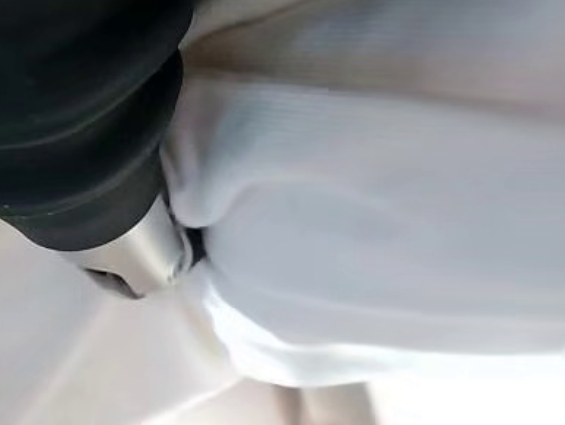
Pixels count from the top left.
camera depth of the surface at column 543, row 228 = 10 centimetres
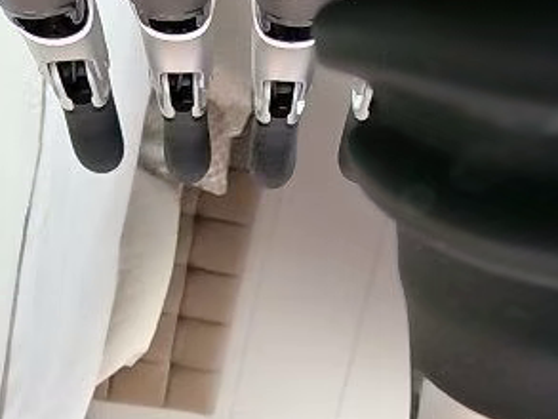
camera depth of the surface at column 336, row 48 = 7 centimetres
